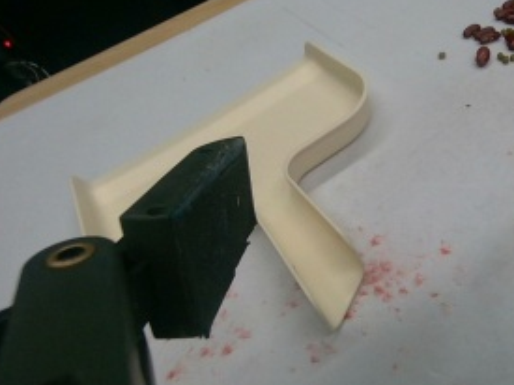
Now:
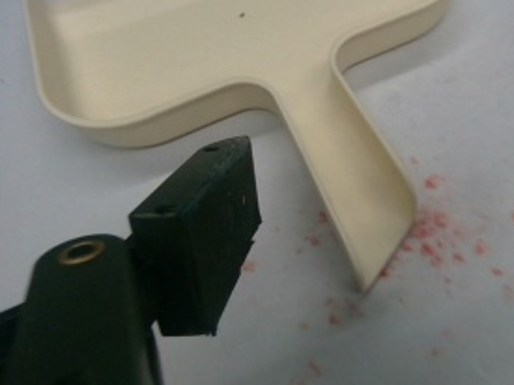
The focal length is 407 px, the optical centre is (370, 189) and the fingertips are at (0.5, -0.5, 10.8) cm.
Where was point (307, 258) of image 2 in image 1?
[289, 318]
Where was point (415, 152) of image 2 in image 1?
[361, 222]
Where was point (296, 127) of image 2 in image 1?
[267, 225]
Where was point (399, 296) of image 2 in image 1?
[361, 330]
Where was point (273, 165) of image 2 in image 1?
[255, 255]
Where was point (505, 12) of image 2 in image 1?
[414, 107]
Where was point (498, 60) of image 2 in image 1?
[413, 142]
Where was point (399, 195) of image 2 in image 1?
[351, 255]
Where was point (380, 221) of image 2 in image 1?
[339, 277]
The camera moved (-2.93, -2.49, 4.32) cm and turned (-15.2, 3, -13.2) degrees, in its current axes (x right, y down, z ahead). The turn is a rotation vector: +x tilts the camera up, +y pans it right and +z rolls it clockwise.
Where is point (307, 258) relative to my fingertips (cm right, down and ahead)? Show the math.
In image 1: (289, 318)
Lens distortion: small
Without the rotation = (289, 318) rotated by (15.2, -3, 13.2) degrees = (256, 184)
Parallax in y = 184 - 258 = -74 px
Pixels from centre = 184 - 189 = -5 px
Depth = (focal length · move down - pixels from centre · move ahead) / parallax = (407 · (-2.49) - (-5) · 4.32) / (-74) = (-1013.43 - (-21.6)) / (-74) = -991.83 / (-74) = 13.4 cm
Right of the camera = (x - centre x) · depth / focal length = (307 - 370) · 13.4 / 407 = -2.1 cm
Down from the camera = (y - centre y) · depth / focal length = (258 - 189) · 13.4 / 407 = 2.3 cm
Offset = (right, down, depth) - fingertips = (-2.1, 2.3, 13.4) - (0.5, -0.5, 10.8) = (-2.6, 2.8, 2.6) cm
Between the fingers? no
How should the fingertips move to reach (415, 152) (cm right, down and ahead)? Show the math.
In image 1: (361, 222)
Lens distortion: small
Without the rotation = (361, 222) rotated by (15.2, -3, 13.2) degrees = (345, 108)
Parallax in x = 345 - 415 = -70 px
Pixels from centre = 345 - 370 = -25 px
Depth = (focal length · move right - pixels from centre · move ahead) / parallax = (407 · (-2.93) - (-25) · 4.32) / (-70) = (-1192.51 - (-108)) / (-70) = -1084.51 / (-70) = 15.5 cm
Right of the camera = (x - centre x) · depth / focal length = (415 - 370) · 15.5 / 407 = 1.7 cm
Down from the camera = (y - centre y) · depth / focal length = (152 - 189) · 15.5 / 407 = -1.4 cm
Offset = (right, down, depth) - fingertips = (1.7, -1.4, 15.5) - (0.5, -0.5, 10.8) = (1.2, -0.9, 4.7) cm
Between the fingers? no
